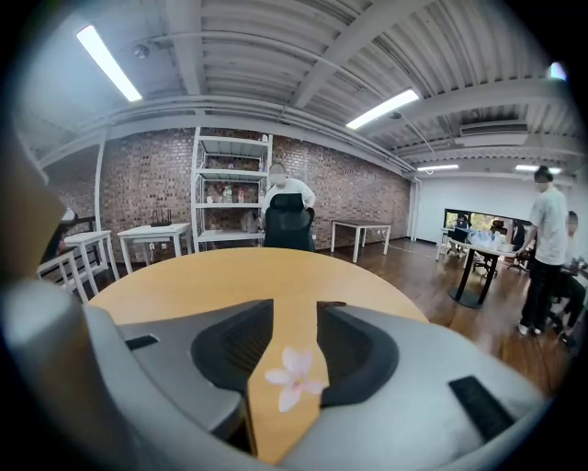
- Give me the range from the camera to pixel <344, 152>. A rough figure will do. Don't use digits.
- two hundred eighty-six centimetres
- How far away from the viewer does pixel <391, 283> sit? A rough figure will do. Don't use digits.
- one hundred sixty-six centimetres
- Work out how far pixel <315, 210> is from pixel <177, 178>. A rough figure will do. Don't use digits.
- two hundred fifty-six centimetres
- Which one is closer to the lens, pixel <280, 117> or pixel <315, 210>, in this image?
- pixel <280, 117>
